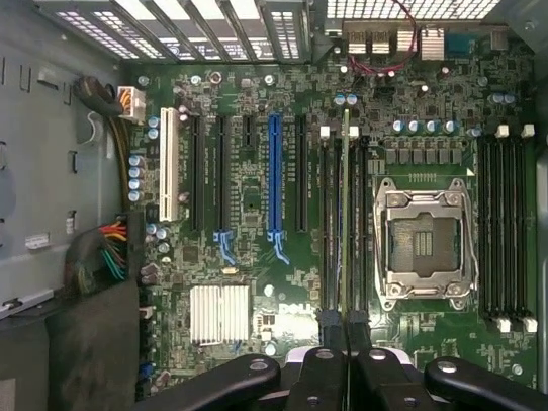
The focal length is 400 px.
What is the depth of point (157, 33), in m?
0.257
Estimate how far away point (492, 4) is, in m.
0.259
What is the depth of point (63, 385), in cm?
20.5
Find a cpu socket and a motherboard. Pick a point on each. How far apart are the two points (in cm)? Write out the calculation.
Cpu socket: at (426, 260), depth: about 31.1 cm
Motherboard: at (253, 157), depth: about 31.5 cm
Offset in the image plane: about 15.8 cm
Depth offset = 31.5 - 31.1 = 0.4 cm
Total distance = sqrt(offset in the image plane^2 + depth offset^2) = sqrt(15.8^2 + 0.4^2) = 15.8 cm
